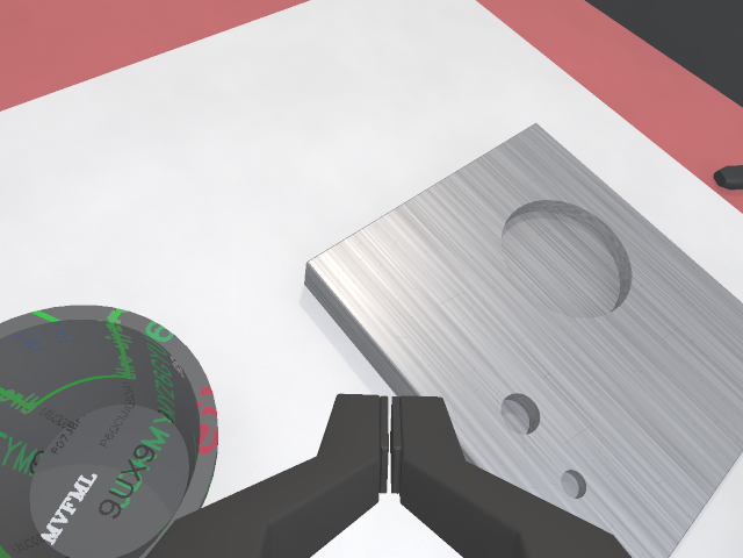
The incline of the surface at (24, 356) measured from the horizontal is 82°.
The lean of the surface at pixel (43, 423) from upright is 15°.
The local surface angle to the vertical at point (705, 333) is 90°.
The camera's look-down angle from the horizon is 60°.
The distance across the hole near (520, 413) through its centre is 0.013 m.
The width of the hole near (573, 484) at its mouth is 0.008 m.
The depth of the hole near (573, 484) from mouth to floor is 0.005 m.
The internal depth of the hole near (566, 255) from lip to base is 0.008 m.
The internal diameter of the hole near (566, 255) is 0.054 m.
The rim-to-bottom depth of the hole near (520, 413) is 0.008 m.
